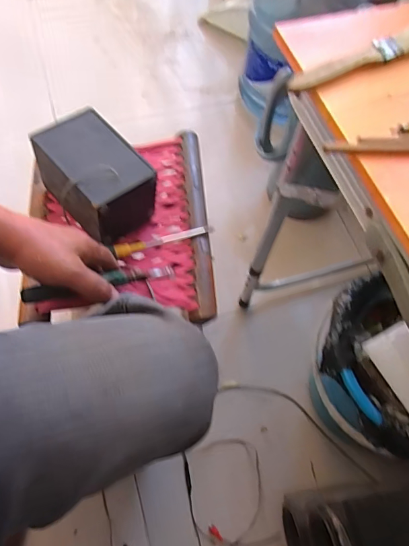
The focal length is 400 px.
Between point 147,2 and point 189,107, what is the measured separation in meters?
0.433

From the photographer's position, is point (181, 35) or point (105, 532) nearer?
point (105, 532)

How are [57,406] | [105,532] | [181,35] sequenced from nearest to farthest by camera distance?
[57,406], [105,532], [181,35]

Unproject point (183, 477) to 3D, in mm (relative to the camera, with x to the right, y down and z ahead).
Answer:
(-38, 363, 675)

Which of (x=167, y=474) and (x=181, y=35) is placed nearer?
(x=167, y=474)

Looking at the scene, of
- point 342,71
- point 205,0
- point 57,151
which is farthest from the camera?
point 205,0

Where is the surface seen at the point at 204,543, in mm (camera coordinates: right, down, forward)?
(0, 446, 619)

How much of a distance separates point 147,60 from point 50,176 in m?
0.856

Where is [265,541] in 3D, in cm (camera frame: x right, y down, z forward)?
(10.1, 44.7, 62.8)

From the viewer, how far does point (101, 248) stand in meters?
0.440

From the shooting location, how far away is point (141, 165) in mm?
509

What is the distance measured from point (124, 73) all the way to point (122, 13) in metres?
0.169

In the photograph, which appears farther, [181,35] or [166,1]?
[166,1]

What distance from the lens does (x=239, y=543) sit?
62.5 cm

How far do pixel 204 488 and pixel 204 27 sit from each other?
121.3 cm

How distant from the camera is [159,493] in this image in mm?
664

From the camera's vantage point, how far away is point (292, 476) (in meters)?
0.679

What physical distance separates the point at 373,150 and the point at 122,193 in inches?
11.32

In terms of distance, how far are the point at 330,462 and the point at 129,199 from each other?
55.9 cm

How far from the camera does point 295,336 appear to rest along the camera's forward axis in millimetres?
817

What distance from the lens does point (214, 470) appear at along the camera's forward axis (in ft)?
2.242

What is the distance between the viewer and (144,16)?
1.260m

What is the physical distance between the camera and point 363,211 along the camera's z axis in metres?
0.329
